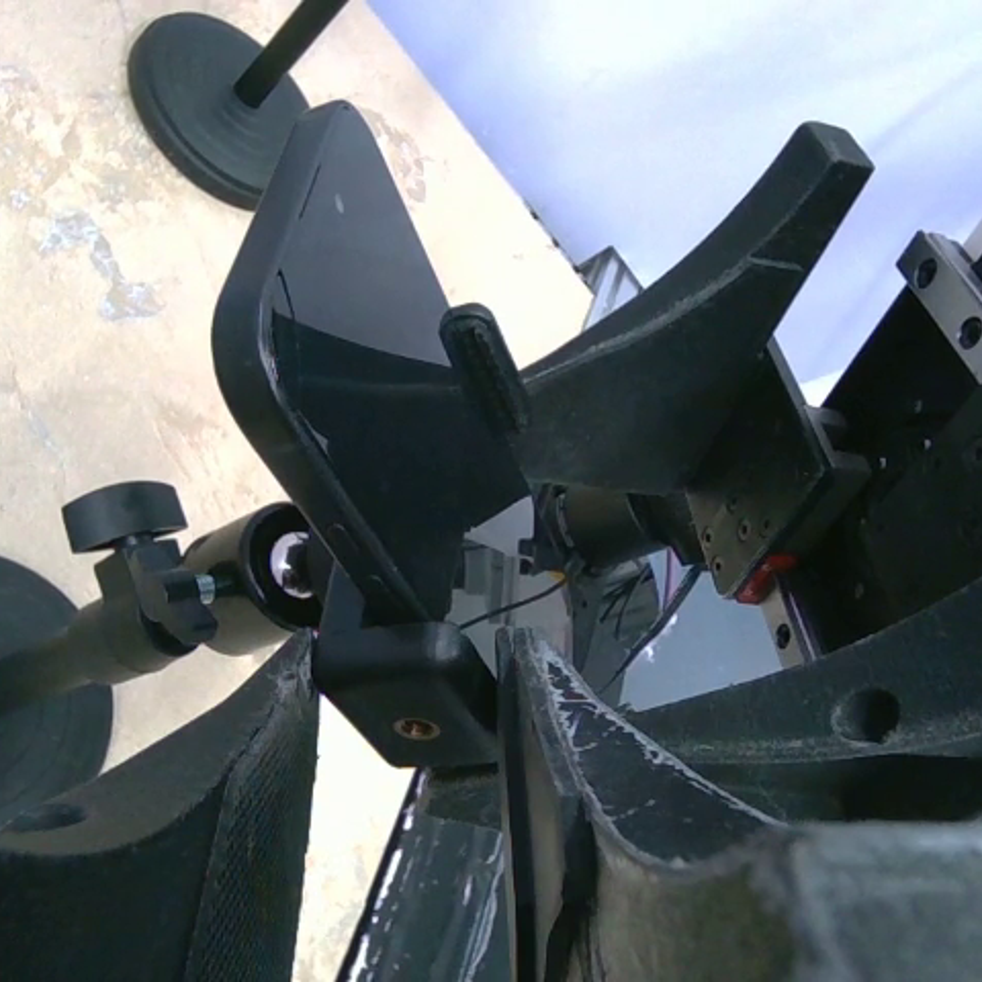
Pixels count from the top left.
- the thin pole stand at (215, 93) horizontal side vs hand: left
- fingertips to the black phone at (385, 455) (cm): 3.6
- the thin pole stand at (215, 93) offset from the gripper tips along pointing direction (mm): 387
